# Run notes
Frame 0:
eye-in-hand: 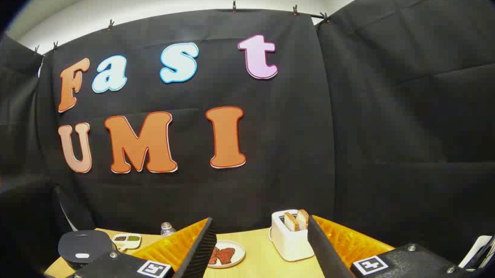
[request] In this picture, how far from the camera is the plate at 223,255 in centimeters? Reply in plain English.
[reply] The depth of the plate at 223,255 is 61.4 cm.
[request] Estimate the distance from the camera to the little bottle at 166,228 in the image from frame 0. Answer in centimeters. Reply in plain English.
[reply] The distance between the lens and the little bottle at 166,228 in the image from frame 0 is 60.1 cm.
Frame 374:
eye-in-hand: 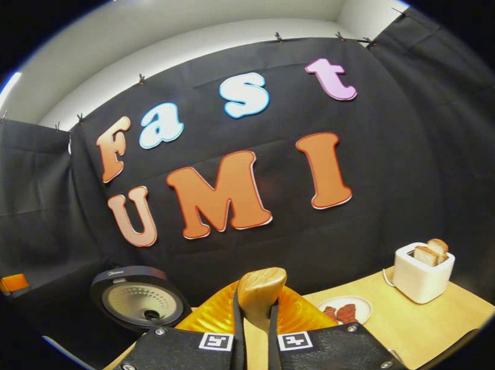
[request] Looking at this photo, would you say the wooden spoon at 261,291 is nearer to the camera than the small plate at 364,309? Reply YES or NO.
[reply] YES
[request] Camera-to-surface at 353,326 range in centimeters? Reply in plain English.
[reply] The surface at 353,326 lies at roughly 5.3 cm from the camera.
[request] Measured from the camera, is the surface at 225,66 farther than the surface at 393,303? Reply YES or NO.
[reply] YES
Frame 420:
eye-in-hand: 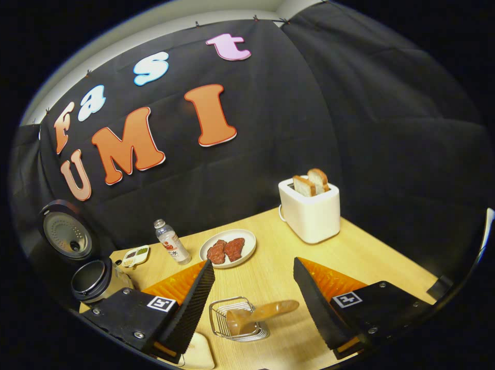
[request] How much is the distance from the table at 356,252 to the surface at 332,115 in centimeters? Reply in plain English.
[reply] A straight line from the table at 356,252 to the surface at 332,115 would be 68.3 cm long.
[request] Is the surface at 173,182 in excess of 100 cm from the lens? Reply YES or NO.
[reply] NO
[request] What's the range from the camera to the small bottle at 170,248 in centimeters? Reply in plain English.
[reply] The small bottle at 170,248 lies at roughly 45.9 cm from the camera.
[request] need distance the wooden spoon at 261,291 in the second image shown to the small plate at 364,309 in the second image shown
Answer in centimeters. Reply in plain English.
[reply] Straight-line distance, the wooden spoon at 261,291 in the second image shown to the small plate at 364,309 in the second image shown: 59.4 cm.
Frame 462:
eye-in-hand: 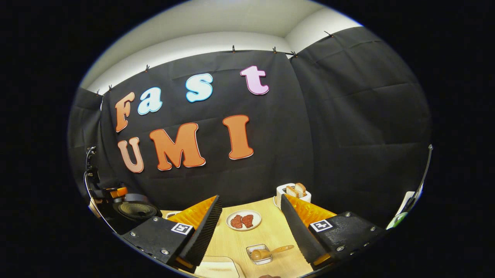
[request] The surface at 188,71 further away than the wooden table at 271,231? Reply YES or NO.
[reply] YES
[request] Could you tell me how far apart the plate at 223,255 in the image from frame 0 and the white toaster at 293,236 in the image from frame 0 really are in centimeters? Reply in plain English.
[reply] The real-world distance between the plate at 223,255 in the image from frame 0 and the white toaster at 293,236 in the image from frame 0 is approximately 30.2 cm.
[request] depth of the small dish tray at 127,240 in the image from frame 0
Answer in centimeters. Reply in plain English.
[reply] The small dish tray at 127,240 in the image from frame 0 appears at a camera distance of 68.1 cm.
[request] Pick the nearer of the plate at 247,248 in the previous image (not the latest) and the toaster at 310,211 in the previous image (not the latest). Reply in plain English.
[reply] Comparing the plate at 247,248 in the previous image (not the latest) with the toaster at 310,211 in the previous image (not the latest), the nearer to the camera is the toaster.
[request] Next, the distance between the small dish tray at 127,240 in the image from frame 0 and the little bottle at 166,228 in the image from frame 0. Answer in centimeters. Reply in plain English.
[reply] Going straight from the small dish tray at 127,240 in the image from frame 0 to the little bottle at 166,228 in the image from frame 0 covers 36.4 cm.
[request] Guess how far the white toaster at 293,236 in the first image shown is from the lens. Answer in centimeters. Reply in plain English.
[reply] Seen from the camera, the white toaster at 293,236 in the first image shown lies at a depth of 52.7 cm.
